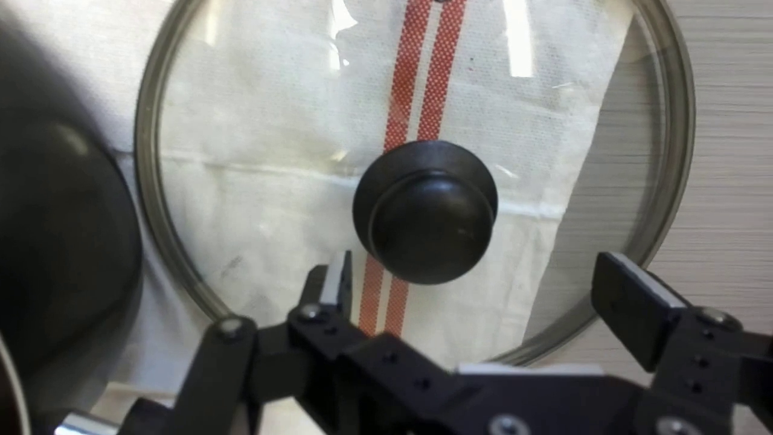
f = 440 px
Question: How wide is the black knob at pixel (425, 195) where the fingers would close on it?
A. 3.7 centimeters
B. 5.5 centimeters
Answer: B

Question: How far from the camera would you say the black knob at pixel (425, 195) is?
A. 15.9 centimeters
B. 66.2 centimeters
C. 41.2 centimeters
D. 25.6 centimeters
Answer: A

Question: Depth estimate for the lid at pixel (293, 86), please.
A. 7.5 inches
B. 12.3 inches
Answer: A

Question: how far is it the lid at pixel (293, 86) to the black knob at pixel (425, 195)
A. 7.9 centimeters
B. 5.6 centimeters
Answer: A

